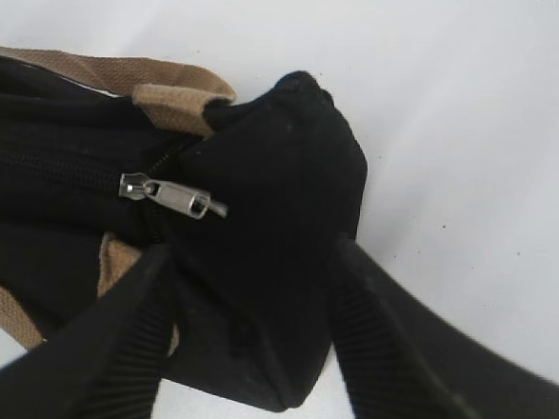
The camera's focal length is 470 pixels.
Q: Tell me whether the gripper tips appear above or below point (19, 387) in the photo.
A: above
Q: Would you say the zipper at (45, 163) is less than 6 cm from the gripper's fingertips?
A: nope
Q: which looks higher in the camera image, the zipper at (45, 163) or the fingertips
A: the zipper at (45, 163)
